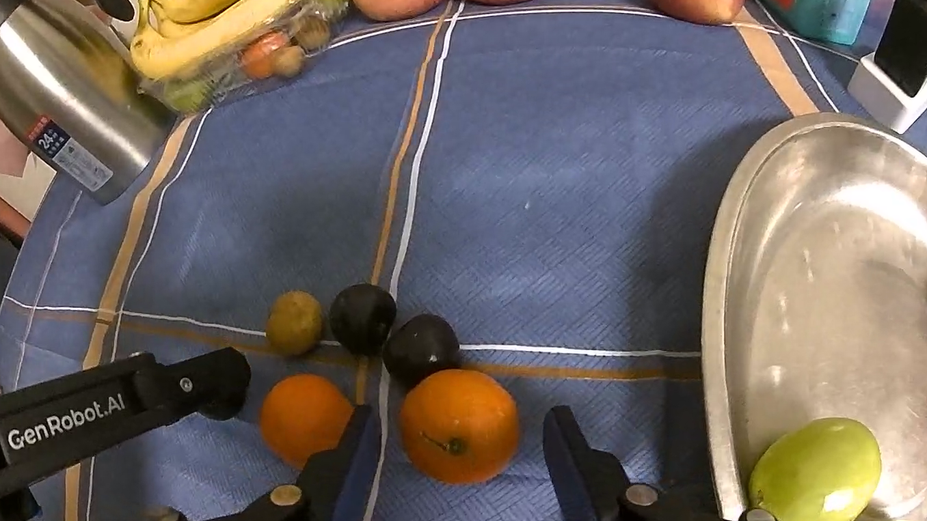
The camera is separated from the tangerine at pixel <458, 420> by 0.115 meters.
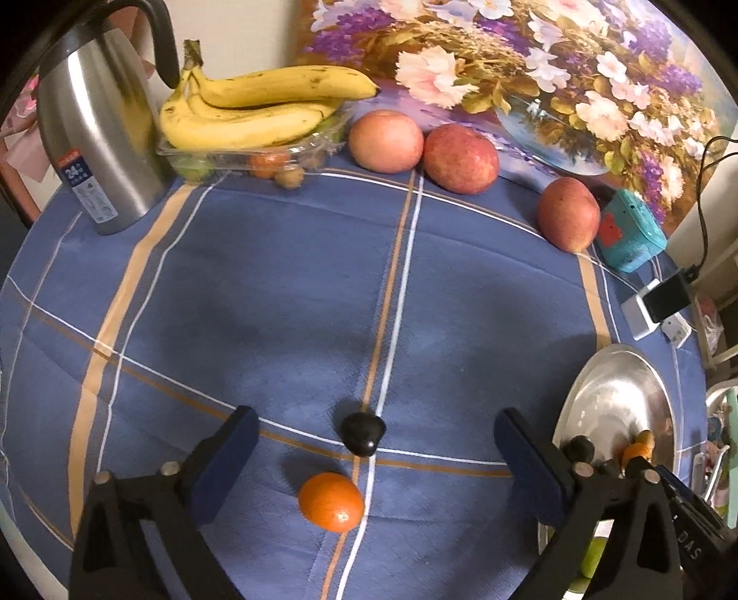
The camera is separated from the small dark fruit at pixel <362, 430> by 0.148 meters.
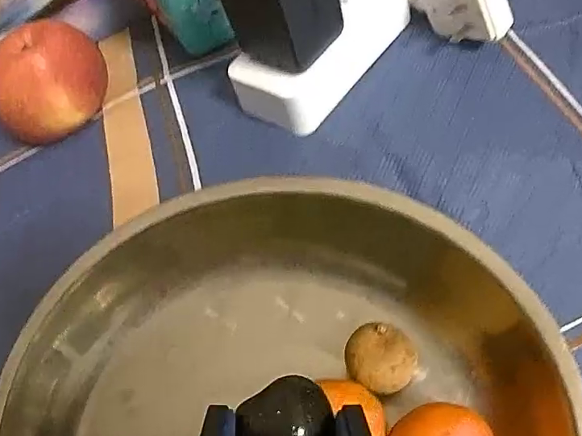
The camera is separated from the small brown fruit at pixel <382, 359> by 0.167 meters.
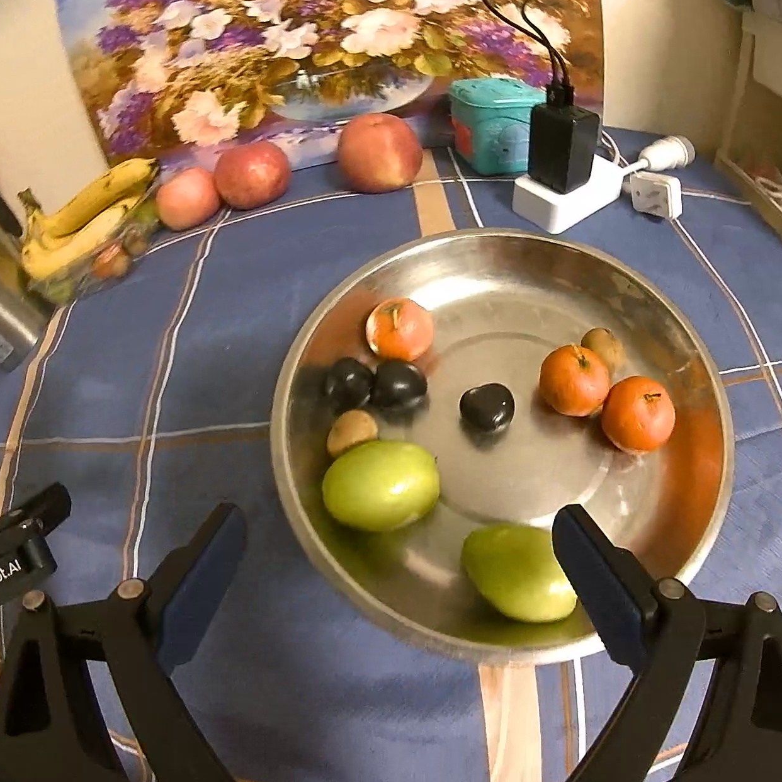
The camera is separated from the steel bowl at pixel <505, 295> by 0.229 meters.
